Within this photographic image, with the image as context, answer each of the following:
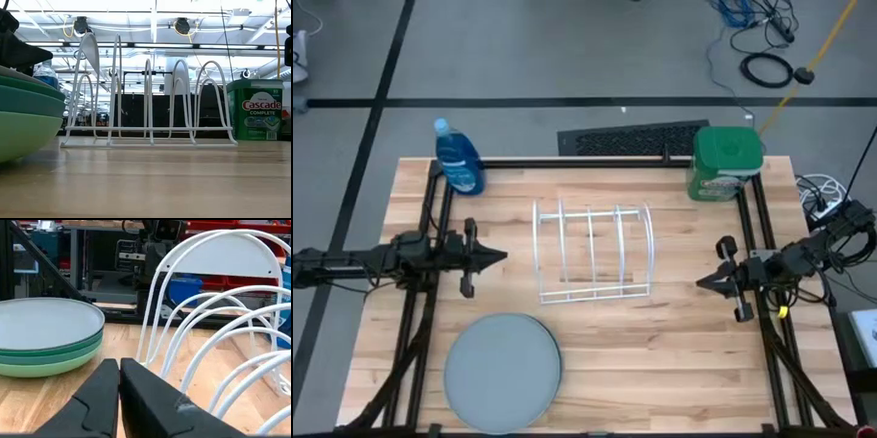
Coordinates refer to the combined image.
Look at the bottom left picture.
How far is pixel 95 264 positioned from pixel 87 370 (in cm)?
303.4

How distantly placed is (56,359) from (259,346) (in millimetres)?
462

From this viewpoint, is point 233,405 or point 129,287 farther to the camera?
point 129,287

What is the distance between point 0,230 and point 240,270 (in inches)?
20.91

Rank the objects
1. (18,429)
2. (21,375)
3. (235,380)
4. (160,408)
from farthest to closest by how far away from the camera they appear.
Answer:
(235,380) → (21,375) → (18,429) → (160,408)

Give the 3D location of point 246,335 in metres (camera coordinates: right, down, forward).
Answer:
(0.232, 0.015, 0.787)

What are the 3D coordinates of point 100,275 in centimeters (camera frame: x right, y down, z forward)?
(-50.6, -59.8, 339.0)

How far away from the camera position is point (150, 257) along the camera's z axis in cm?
59.5

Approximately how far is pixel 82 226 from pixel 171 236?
1.890 meters

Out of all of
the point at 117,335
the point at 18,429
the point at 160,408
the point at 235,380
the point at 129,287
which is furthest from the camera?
the point at 129,287

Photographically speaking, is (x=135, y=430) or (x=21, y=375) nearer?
(x=135, y=430)

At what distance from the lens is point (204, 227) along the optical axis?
332.5 centimetres

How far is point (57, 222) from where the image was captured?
2397 mm

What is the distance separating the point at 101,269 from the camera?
3452mm

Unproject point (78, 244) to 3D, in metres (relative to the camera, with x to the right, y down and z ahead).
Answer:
(-0.548, -0.691, 2.445)

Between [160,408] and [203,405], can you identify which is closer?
[160,408]

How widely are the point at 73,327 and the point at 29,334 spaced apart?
0.090m

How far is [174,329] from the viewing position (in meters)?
0.788

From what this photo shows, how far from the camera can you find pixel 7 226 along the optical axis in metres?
0.667

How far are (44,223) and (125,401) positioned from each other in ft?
8.307

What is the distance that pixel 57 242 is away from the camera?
7.731 feet

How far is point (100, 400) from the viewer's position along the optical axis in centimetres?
7.2

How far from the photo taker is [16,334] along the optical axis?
57.8 centimetres
